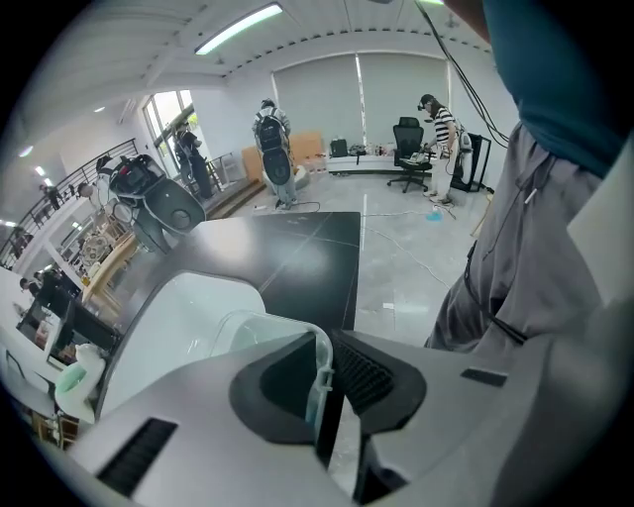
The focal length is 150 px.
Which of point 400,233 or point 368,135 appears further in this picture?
point 368,135

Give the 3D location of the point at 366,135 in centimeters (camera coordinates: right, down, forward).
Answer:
(99.5, -254.8, 252.8)

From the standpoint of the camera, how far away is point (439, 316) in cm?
35.0

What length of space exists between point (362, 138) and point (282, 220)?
3.494m

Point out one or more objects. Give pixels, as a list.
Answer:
- white basin (167, 318)
- clear tub (238, 333)

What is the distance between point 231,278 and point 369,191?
7.969 feet

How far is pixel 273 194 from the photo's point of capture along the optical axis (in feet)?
8.955

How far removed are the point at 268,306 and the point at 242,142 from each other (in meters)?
4.322

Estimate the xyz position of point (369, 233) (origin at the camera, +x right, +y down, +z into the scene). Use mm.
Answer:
(505, -229, 1433)

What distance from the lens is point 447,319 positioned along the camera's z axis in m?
0.301

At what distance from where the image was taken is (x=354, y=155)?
9.002ft

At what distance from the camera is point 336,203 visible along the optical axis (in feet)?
6.651

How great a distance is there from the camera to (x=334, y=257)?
0.645 feet

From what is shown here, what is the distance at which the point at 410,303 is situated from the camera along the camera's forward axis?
2.791 feet

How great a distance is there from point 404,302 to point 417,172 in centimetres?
302.1

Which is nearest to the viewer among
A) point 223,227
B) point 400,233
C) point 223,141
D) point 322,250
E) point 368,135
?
point 322,250

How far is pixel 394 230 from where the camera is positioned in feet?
4.606

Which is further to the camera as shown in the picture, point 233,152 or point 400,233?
point 233,152
